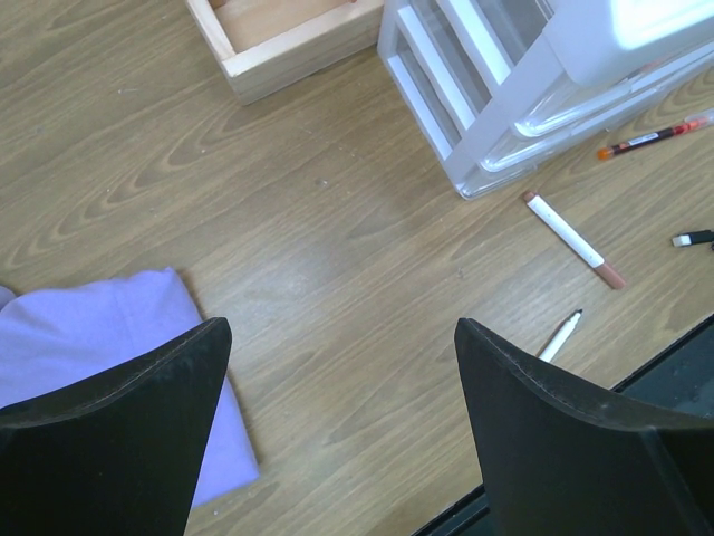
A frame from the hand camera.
To get the purple cloth near [63, 335] more centred, should the arm rotate the camera a bit left? Yes.
Would pulling the purple cloth near [63, 335] to the left bring it closer to the centre of the photo? No.
Which half, bottom or top, does the white pen near [566, 329] occupy after the frame is given a three-quarter turn clockwise? Top.
